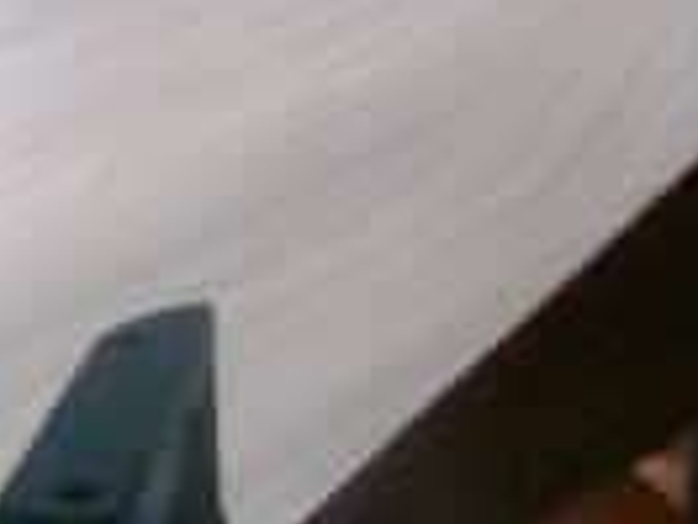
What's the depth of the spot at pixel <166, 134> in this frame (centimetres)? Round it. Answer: 35
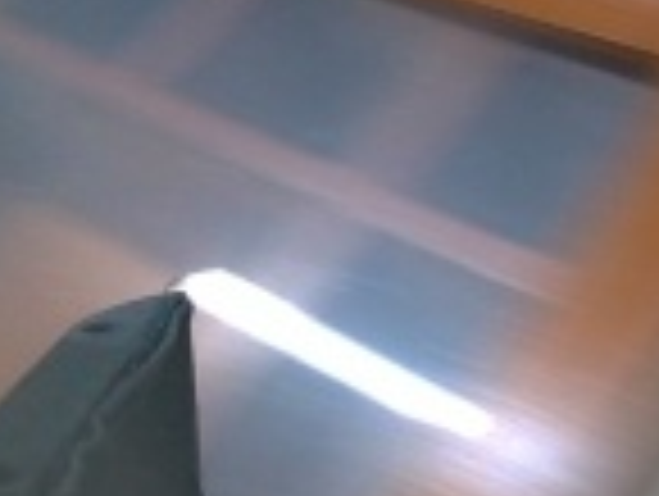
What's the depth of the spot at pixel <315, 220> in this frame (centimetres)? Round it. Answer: 24
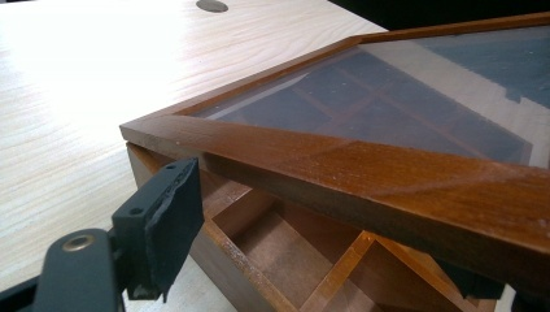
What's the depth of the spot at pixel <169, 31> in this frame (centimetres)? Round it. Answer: 36
